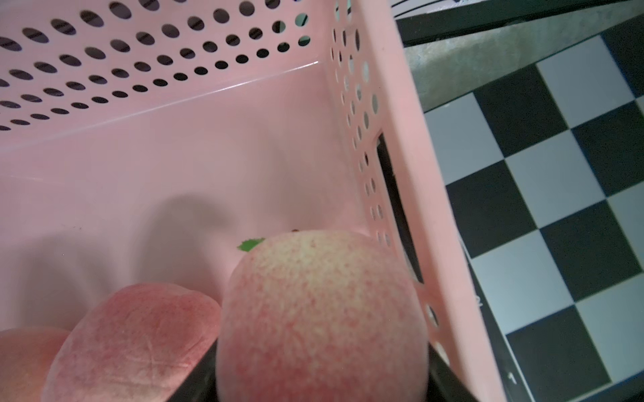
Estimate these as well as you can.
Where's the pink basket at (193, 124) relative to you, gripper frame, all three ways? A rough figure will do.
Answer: 9 centimetres to the left; 6 centimetres up; 12 centimetres forward.
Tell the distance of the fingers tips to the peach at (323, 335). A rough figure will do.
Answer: About 4 centimetres.
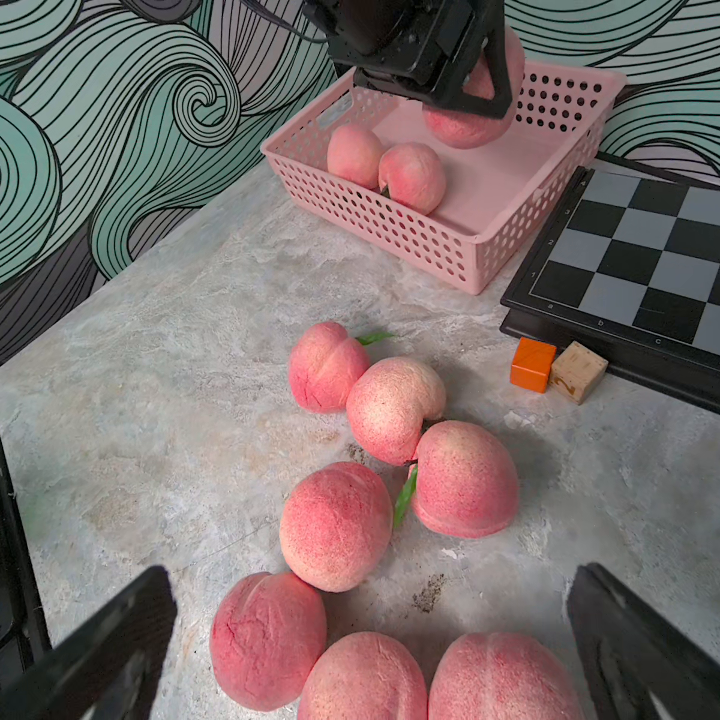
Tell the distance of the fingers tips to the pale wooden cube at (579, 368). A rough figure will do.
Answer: About 28 centimetres.
